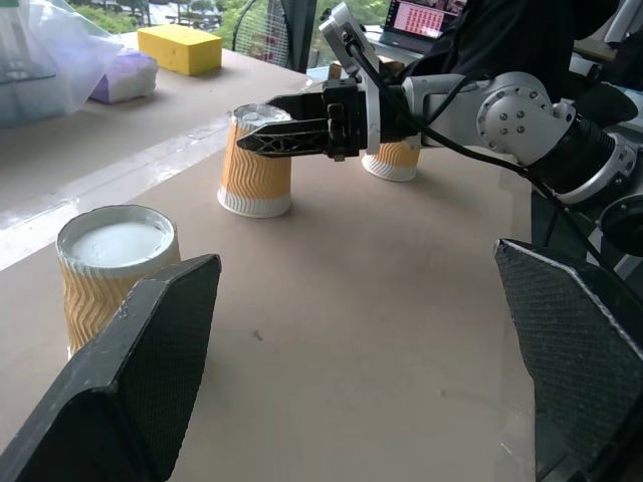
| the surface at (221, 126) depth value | 50 cm |
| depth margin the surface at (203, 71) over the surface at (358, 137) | 35 cm |
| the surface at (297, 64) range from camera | 121 cm |
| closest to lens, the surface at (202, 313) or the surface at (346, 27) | the surface at (202, 313) |
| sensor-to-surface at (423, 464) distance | 21 cm |
